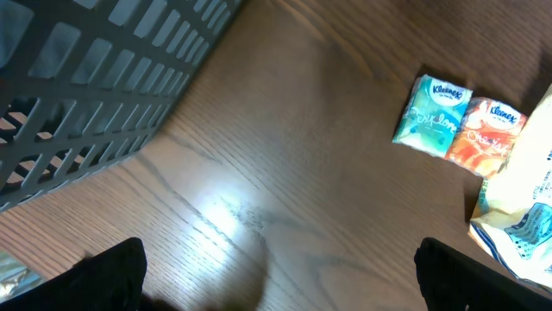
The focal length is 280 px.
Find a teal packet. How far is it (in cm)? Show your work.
Position in the image: (440, 99)
Opposite edges: (420, 150), (445, 81)
Size in pixels = √((445 − 420)² + (150 − 81)²) = 73 px
Physical size ≈ 7.3 cm
Depth = focal length × physical size / size in pixels = 280 × 7.3 / 73 = 28.0 cm
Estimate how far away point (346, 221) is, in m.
0.331
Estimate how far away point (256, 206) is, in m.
0.336
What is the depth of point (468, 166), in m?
0.286
